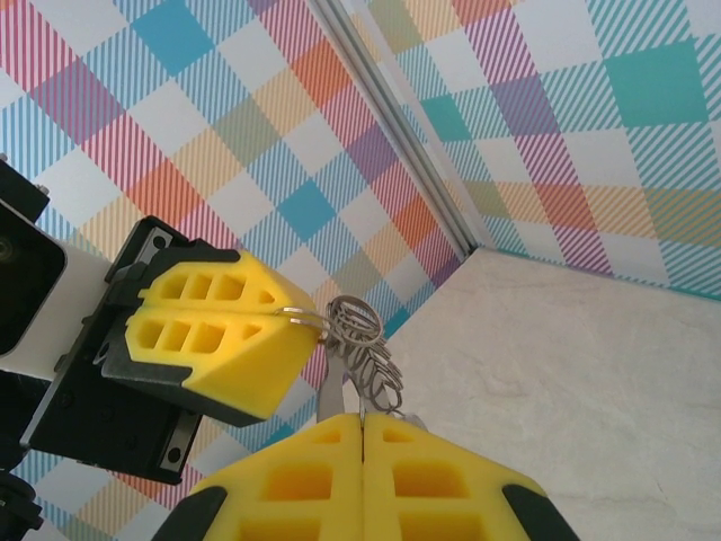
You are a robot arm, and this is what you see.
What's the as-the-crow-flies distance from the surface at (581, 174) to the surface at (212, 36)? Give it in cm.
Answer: 60.0 cm
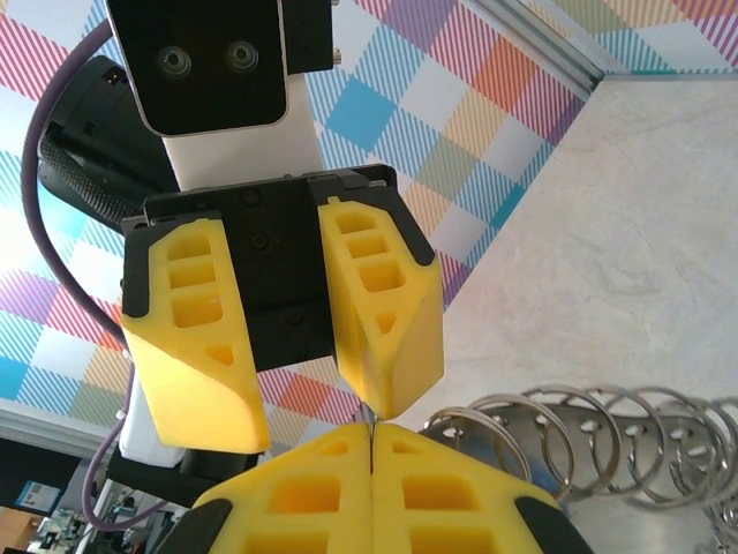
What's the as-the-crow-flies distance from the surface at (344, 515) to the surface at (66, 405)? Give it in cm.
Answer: 97.6 cm
